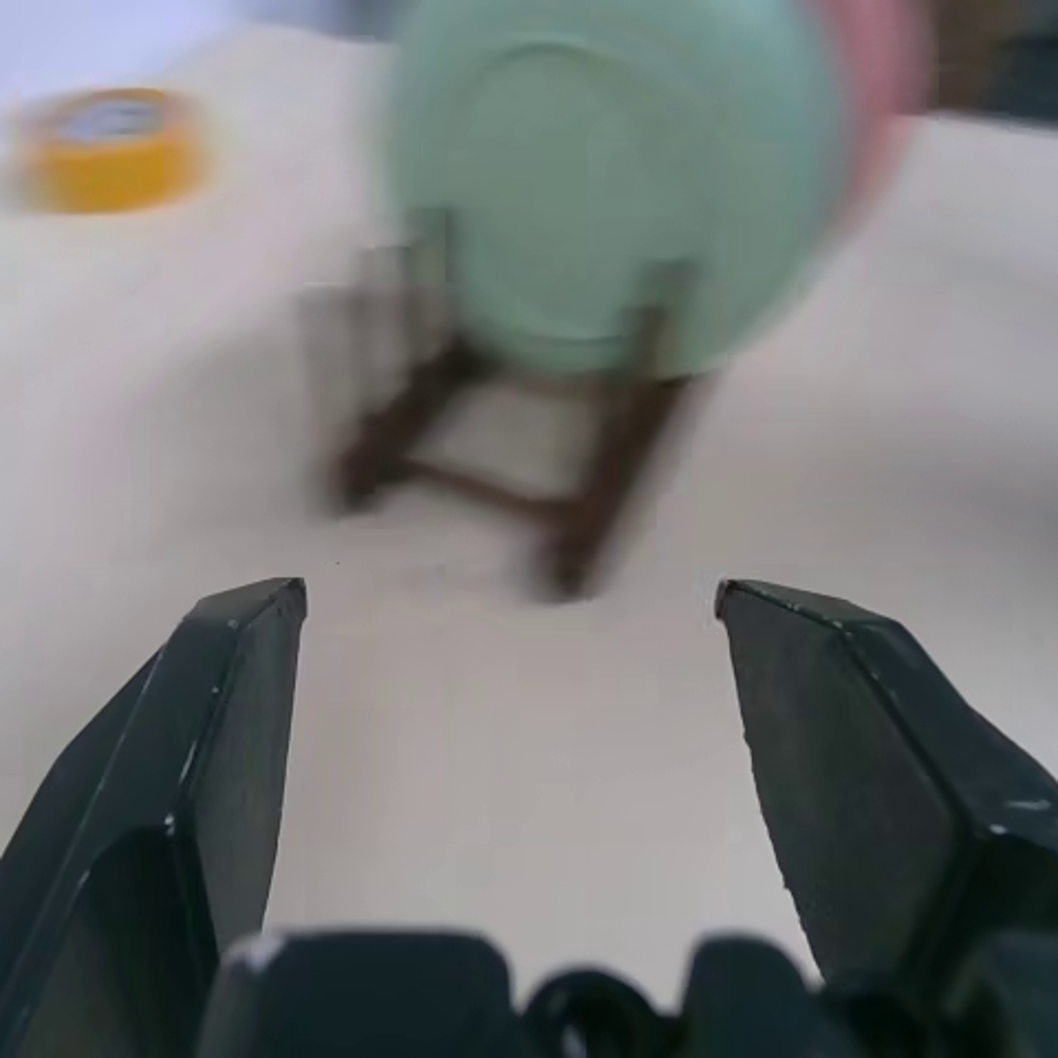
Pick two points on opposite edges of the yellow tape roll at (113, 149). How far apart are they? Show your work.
Actual span ≈ 9.7 cm
Edges: (32, 160), (198, 139)
Span in the image = sqrt((198 - 32)^2 + (160 - 139)^2) = 167 px
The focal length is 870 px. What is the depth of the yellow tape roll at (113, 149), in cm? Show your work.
Distance = focal length * actual span / span in the image = 870 * 9.7 / 167 = 50.5 cm
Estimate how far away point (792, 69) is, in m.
0.254
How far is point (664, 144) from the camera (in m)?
0.273
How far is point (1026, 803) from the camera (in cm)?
6.3
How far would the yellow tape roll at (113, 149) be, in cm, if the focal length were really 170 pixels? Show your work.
Distance = focal length * actual span / span in the image = 170 * 9.7 / 167 = 9.9 cm
